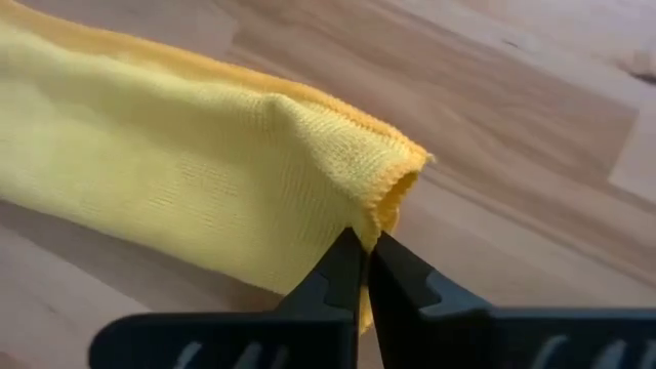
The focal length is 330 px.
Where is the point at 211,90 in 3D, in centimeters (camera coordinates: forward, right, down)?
(12.8, -4.8, -3.7)

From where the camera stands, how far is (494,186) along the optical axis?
13.6 cm

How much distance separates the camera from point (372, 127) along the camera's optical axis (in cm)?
12.3

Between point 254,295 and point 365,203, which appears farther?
point 254,295

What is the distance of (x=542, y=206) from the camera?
135mm

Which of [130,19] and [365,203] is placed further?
[130,19]

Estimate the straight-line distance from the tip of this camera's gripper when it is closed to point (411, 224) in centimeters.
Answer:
3.4

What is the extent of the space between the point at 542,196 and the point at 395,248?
0.280 ft

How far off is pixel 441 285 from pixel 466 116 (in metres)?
0.094

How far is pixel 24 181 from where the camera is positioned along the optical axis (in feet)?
0.444

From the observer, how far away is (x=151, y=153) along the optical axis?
136 mm

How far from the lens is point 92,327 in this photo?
13.5 centimetres

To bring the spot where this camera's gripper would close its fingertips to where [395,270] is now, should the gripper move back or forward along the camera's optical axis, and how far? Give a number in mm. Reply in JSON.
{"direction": "back", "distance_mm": 35}

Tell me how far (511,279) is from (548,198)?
0.037 metres

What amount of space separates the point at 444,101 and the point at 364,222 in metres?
0.068

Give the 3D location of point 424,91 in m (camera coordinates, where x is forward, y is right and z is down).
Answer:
(0.140, 0.039, -0.040)

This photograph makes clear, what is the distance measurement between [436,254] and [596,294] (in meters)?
0.066

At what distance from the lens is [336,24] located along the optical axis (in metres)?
0.144

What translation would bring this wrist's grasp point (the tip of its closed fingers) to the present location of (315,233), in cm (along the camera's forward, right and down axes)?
(1.4, -1.7, -0.1)

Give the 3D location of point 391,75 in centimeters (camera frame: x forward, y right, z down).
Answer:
(14.1, 2.4, -4.7)

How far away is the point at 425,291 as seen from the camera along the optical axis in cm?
6.4

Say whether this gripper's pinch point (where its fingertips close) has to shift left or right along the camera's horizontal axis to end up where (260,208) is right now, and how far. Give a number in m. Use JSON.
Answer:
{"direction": "left", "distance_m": 0.039}

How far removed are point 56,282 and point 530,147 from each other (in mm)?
206

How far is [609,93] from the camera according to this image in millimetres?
138

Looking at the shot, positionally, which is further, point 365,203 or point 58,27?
point 58,27
